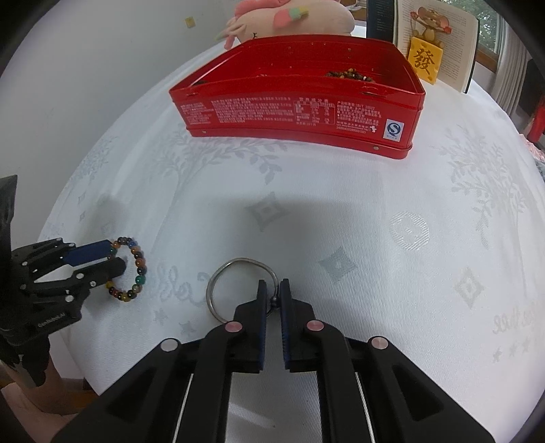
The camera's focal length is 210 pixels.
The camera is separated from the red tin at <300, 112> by 0.153 m.
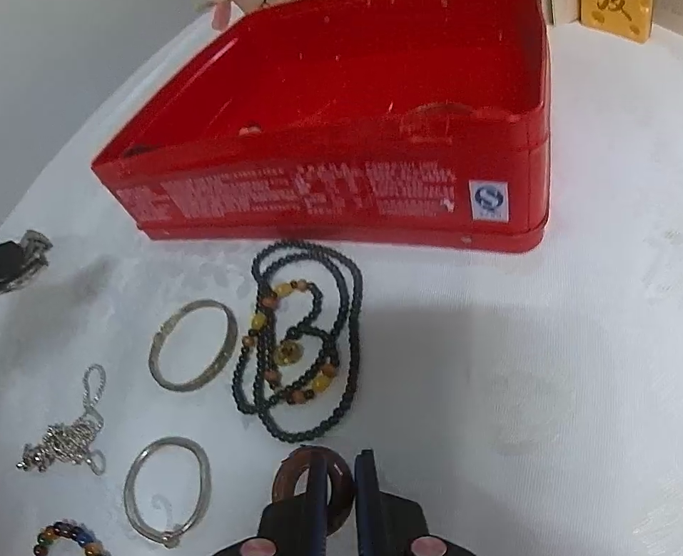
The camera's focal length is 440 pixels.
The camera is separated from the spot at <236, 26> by 0.337 m.
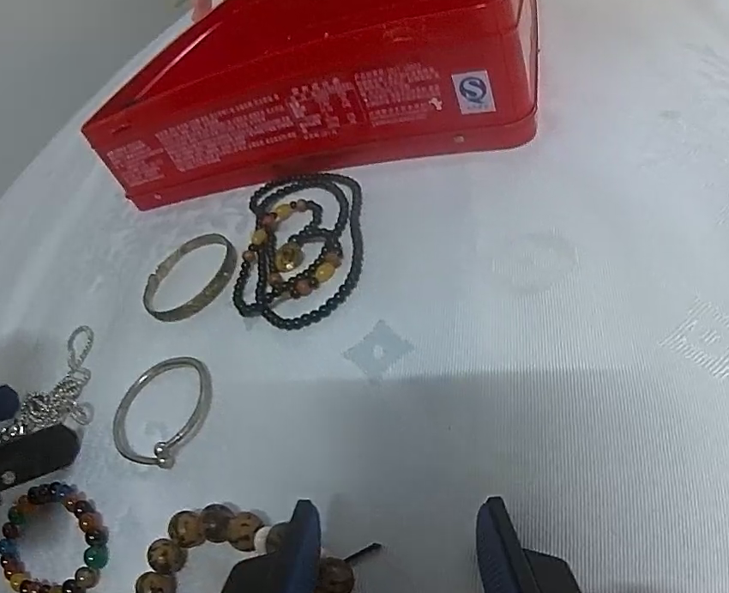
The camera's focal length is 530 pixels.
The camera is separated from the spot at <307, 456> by 0.151 m.
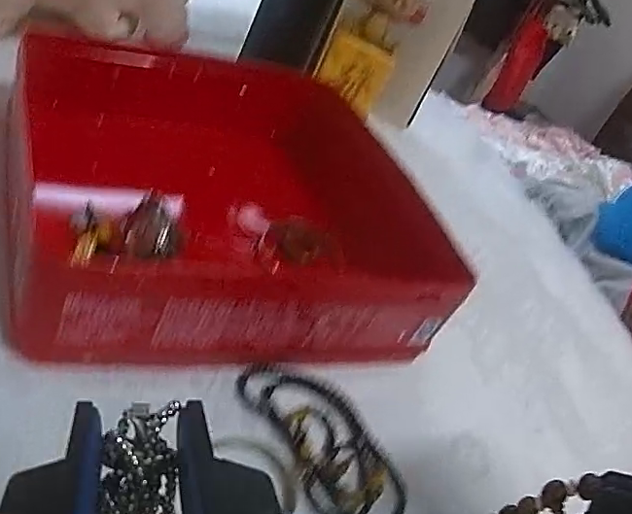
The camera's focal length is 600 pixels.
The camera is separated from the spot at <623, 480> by 0.226 m.
